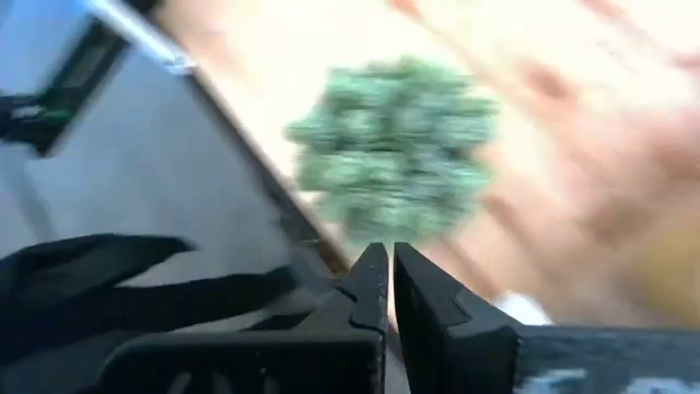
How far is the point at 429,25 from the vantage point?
352 millimetres

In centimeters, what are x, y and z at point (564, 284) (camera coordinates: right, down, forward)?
(17.4, 7.2, 29.4)

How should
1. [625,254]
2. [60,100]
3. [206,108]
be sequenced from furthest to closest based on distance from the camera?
[60,100] → [206,108] → [625,254]

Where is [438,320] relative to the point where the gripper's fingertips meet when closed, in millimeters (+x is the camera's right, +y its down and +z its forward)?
(4, 3, -47)

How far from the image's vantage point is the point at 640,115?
11.22 inches

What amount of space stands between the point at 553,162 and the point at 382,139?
0.18m

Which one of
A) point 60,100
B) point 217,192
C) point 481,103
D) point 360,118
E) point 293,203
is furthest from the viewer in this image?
point 217,192

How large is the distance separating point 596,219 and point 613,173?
0.131 feet

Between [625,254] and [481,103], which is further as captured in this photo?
[625,254]

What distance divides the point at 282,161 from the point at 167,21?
0.905ft

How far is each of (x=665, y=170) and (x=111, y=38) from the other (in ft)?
2.15

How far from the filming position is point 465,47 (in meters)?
0.34

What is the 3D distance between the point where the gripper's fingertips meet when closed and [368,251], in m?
0.02

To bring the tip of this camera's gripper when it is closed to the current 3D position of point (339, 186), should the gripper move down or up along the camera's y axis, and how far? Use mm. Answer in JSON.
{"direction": "up", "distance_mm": 26}

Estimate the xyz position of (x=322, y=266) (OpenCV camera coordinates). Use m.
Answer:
(-0.030, 0.061, 0.315)

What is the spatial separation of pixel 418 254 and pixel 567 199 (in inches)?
10.27

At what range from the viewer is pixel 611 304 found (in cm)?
28.2

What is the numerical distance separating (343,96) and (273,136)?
190 millimetres

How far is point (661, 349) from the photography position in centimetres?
3.5

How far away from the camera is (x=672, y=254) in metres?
0.27

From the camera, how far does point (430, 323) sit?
0.07 metres

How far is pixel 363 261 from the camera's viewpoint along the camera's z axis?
9.0 centimetres

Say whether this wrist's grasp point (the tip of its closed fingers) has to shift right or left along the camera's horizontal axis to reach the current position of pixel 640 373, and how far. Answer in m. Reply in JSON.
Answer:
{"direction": "right", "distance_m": 0.018}

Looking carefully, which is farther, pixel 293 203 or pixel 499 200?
pixel 293 203

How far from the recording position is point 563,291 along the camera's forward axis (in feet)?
0.96

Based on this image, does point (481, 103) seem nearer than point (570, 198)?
Yes

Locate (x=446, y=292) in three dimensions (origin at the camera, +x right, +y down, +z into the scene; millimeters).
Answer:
(18, 19, 72)
